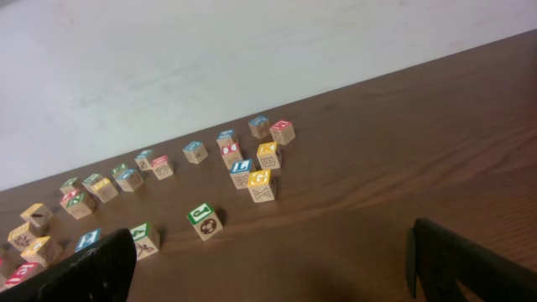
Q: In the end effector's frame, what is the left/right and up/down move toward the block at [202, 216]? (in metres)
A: Left 0.078 m; down 0.140 m
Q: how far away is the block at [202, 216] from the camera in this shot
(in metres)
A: ~0.330 m
